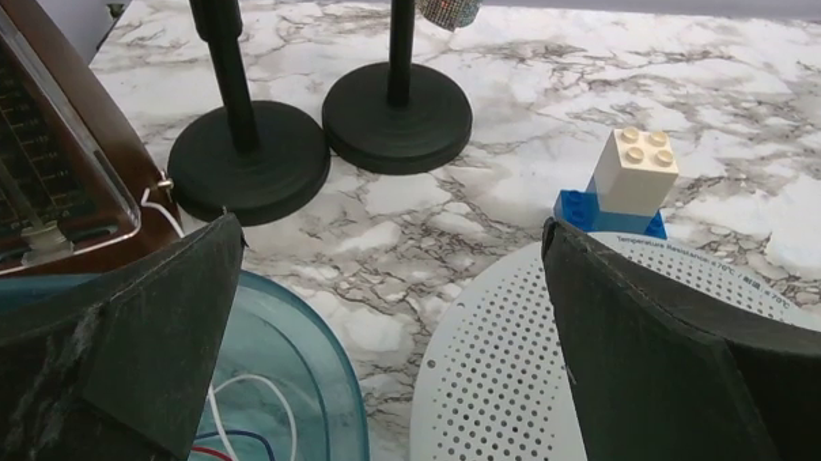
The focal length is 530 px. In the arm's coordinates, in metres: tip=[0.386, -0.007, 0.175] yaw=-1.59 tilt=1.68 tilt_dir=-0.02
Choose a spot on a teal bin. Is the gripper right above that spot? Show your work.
Teal bin: pixel (277, 339)
Going straight down, the gripper lands at: (383, 439)
Offset right in the picture ≈ -0.043 m
Offset up in the picture ≈ 0.010 m
Picture right, in the arm's axes = (cos(yaw), sin(yaw)) = (cos(-1.59), sin(-1.59)) = (-0.019, -1.000)
Picture up, in the arm's axes = (-sin(yaw), cos(yaw)) = (1.000, -0.019)
Move = offset right × picture right + offset up × picture up = -0.043 × (-0.019, -1.000) + 0.010 × (1.000, -0.019) = (0.011, 0.043) m
Target = tip + move = (0.386, -0.007) + (0.011, 0.043) = (0.397, 0.036) m
Length of the move = √(0.011² + 0.043²) = 0.044 m
Lined up (within 0.02 m)? 0.044 ≥ 0.02, so no
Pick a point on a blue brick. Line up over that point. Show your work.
Blue brick: pixel (577, 208)
Going straight down, the gripper lands at: (383, 439)
Offset right in the picture ≈ 0.117 m
Offset up in the picture ≈ 0.128 m
Picture right, in the arm's axes = (cos(yaw), sin(yaw)) = (cos(-1.59), sin(-1.59)) = (-0.019, -1.000)
Picture up, in the arm's axes = (-sin(yaw), cos(yaw)) = (1.000, -0.019)
Move = offset right × picture right + offset up × picture up = 0.117 × (-0.019, -1.000) + 0.128 × (1.000, -0.019) = (0.126, -0.119) m
Target = tip + move = (0.386, -0.007) + (0.126, -0.119) = (0.512, -0.126) m
Length of the move = √(0.126² + (-0.119)²) = 0.173 m
Lined up before the move (within 0.02 m)? 0.173 ≥ 0.02, so no
